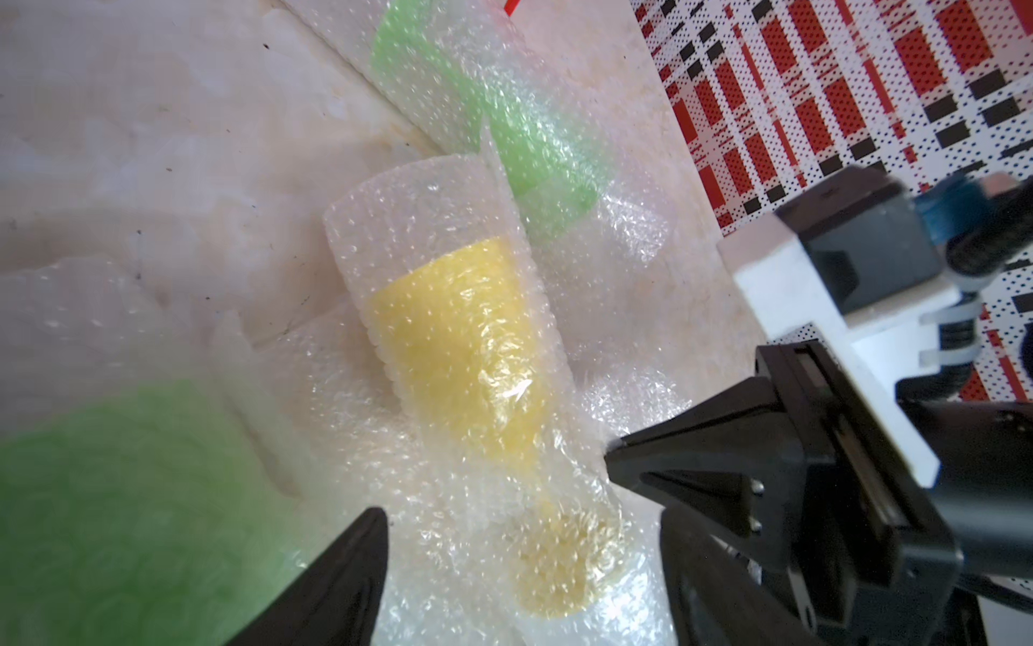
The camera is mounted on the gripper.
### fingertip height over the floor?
Roughly 0.134 meters

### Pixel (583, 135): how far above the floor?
Roughly 0.084 meters

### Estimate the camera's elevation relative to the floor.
Roughly 0.223 meters

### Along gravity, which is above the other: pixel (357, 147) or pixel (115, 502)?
Pixel (115, 502)

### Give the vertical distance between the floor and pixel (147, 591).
Roughly 0.076 meters

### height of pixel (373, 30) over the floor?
Roughly 0.044 meters

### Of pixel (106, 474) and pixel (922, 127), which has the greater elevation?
Pixel (922, 127)

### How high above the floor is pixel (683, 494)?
Roughly 0.114 meters

